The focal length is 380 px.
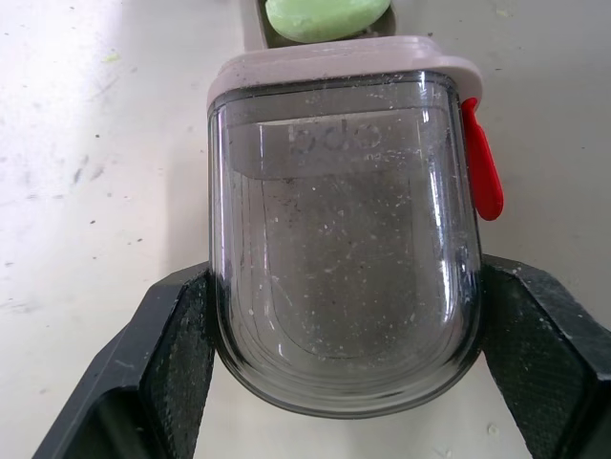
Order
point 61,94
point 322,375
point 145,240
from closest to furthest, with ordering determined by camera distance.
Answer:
point 322,375 → point 145,240 → point 61,94

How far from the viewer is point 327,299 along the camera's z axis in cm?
8.5

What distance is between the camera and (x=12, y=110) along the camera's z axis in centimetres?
17.7

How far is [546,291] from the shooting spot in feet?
0.228

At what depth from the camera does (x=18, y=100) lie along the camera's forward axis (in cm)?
17.9

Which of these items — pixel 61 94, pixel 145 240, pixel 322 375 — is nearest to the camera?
pixel 322 375

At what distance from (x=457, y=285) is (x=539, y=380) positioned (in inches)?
0.91

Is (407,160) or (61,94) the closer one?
(407,160)

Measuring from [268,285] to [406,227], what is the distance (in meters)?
0.034

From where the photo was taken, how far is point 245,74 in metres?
0.092

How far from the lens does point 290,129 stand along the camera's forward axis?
0.091m

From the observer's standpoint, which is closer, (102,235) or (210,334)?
(210,334)

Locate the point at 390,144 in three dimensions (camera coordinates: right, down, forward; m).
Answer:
(0.020, -0.020, 0.088)

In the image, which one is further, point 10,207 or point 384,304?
point 10,207

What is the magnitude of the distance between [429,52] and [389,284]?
56 mm

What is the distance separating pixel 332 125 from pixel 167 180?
0.085m

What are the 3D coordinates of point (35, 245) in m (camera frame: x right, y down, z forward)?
(-0.106, 0.006, 0.144)

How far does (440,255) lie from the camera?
0.083 meters

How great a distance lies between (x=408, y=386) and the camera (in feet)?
0.268

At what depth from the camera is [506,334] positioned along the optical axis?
3.16 inches

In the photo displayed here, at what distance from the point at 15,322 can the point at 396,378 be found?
134 mm

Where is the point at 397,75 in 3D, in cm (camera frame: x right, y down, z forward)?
(2.1, -3.7, 8.8)
